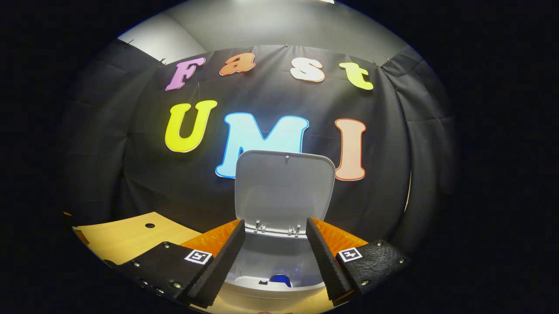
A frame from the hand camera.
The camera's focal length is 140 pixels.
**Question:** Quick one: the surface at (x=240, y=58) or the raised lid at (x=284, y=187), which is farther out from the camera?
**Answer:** the surface at (x=240, y=58)

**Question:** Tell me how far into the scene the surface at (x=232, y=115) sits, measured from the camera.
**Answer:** 22.4 in

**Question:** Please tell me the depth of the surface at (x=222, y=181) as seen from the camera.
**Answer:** 21.4 in

